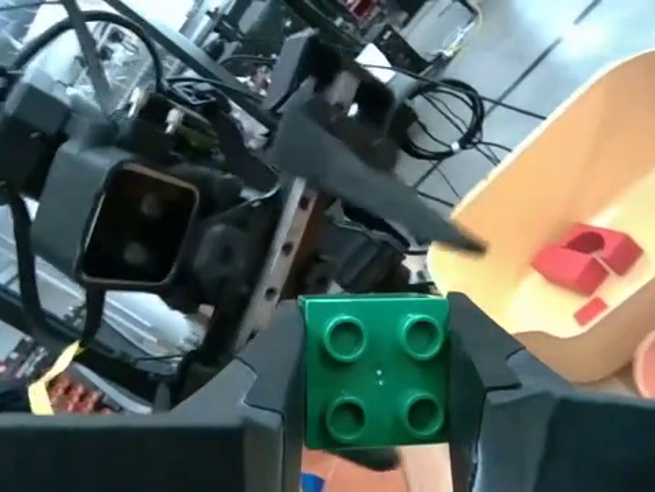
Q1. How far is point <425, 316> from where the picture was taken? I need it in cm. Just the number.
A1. 9.2

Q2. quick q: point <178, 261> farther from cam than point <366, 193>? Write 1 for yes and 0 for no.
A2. 1

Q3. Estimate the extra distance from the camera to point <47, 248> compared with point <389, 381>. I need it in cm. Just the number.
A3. 7.3

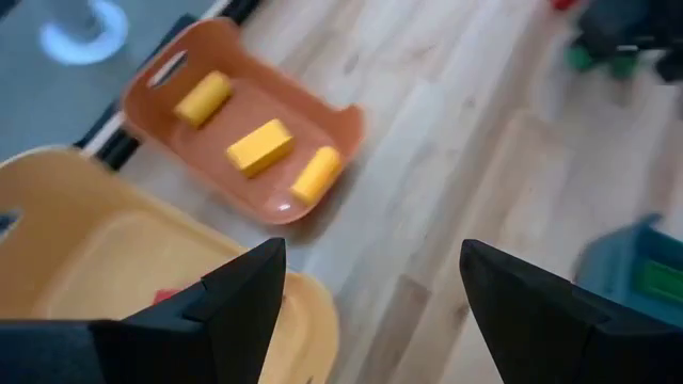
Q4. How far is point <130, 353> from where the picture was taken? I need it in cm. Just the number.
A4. 3.8

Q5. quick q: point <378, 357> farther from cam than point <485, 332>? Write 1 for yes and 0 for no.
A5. 1

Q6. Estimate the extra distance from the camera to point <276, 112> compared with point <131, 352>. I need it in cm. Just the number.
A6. 36.1

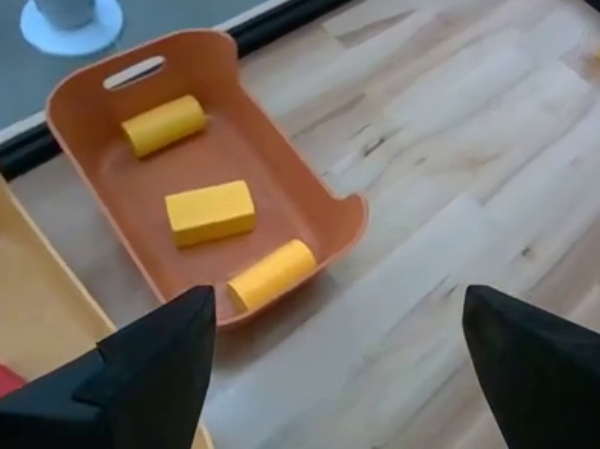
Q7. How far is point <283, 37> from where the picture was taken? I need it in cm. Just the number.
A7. 47.9

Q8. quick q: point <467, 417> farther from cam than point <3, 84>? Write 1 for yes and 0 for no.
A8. 0

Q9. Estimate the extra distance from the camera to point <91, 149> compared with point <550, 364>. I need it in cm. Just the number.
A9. 29.5

